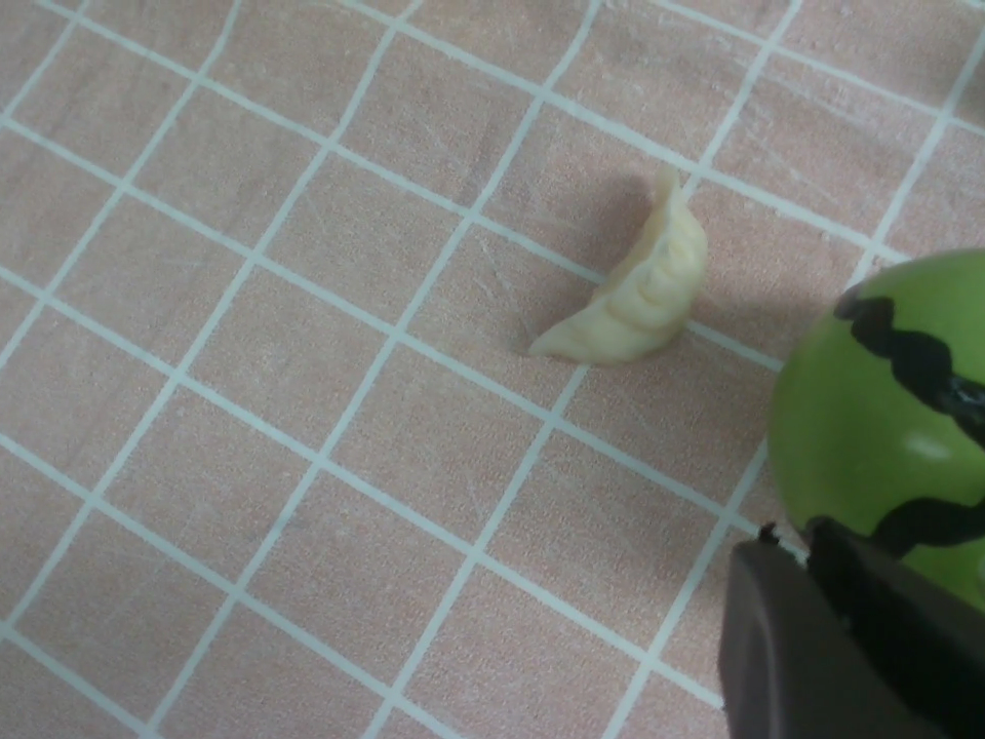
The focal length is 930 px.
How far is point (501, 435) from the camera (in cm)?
24.0
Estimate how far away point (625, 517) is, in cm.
23.1
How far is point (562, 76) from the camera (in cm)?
26.5
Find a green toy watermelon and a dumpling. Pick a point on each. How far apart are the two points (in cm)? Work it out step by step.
Green toy watermelon: pixel (916, 422), depth: about 16.0 cm
Dumpling: pixel (629, 321), depth: about 22.5 cm
Difference in the image plane: about 4.1 cm
Depth difference = 22.5 - 16.0 = 6.5 cm
Straight-line distance = sqrt(difference in the image plane^2 + depth difference^2) = sqrt(4.1^2 + 6.5^2) = 7.7 cm
